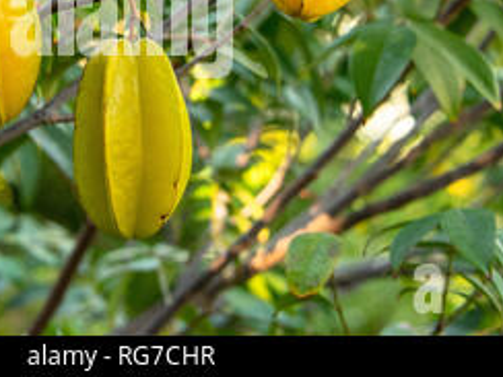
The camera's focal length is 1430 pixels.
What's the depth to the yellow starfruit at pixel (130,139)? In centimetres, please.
72.5 centimetres.
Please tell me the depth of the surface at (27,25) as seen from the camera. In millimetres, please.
711 millimetres.
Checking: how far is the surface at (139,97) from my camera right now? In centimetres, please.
72.5 centimetres.
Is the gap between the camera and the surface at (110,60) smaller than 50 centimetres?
Nope.
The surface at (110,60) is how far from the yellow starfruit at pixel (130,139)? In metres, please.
0.041 metres.
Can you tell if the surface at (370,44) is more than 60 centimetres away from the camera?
Yep.
